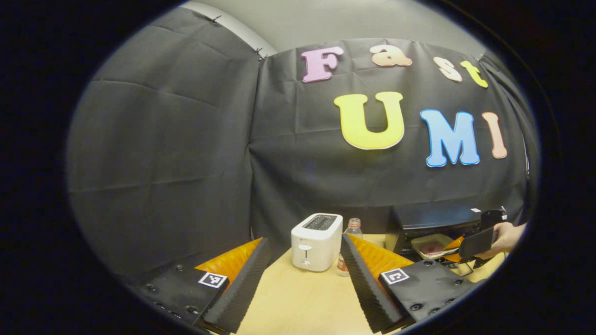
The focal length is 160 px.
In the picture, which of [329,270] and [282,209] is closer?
[329,270]

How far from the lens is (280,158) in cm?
85.4

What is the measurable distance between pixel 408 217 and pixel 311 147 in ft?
1.88

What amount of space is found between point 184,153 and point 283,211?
0.61 meters

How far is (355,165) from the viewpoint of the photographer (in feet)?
2.36

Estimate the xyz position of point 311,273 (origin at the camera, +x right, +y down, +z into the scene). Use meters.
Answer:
(0.044, 0.404, 0.423)

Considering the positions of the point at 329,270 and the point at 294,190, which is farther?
the point at 294,190

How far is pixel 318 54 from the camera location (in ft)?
2.84

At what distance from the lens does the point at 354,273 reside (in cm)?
8.9

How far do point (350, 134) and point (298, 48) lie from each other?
0.97 m

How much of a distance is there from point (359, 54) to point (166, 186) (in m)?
1.34

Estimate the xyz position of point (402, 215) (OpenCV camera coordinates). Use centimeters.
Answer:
(33.8, 17.8, 41.5)

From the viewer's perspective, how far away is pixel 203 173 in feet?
2.08

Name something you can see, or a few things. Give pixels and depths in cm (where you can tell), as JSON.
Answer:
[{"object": "white toaster", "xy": [316, 241], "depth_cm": 41.4}, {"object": "plate", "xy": [431, 244]}, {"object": "clear bottle", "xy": [352, 229]}, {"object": "oven", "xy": [434, 217]}, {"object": "wooden table", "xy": [304, 303]}]

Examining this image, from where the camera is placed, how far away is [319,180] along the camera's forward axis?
78.0cm

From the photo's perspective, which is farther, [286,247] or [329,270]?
[286,247]

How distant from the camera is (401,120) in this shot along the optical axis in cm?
61.8

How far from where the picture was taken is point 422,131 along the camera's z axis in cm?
58.6
